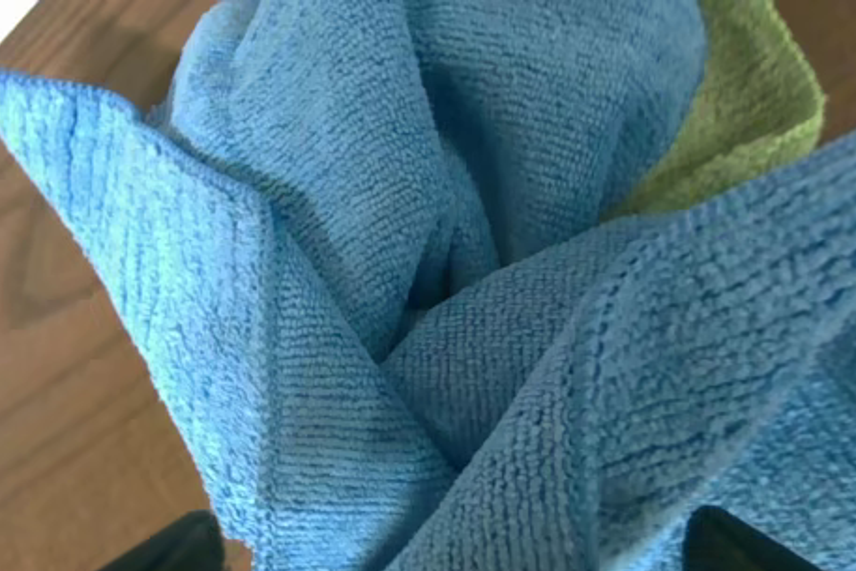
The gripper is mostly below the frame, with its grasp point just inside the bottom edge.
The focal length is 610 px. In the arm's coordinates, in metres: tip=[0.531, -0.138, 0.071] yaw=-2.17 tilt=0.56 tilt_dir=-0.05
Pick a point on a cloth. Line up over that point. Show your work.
Cloth: pixel (476, 373)
Where the gripper would land: (442, 557)
Gap right in the image ≈ 0.000 m
Gap up in the image ≈ 0.029 m
Image right, in the arm's axes = (cos(yaw), sin(yaw)) = (cos(-2.17), sin(-2.17)) = (-0.564, -0.826)
Image up, in the arm's axes = (-sin(yaw), cos(yaw)) = (0.826, -0.564)
Move = gap right · image right + gap up · image up = 0.000 · (-0.564, -0.826) + 0.029 · (0.826, -0.564) = (0.024, -0.016) m
Goal = tip + move = (0.531, -0.138) + (0.024, -0.016) = (0.555, -0.154) m
Length of the move = √(0.024² + (-0.016)²) = 0.029 m
Lined up to begin with (within 0.02 m)? 0.029 ≥ 0.02, so no
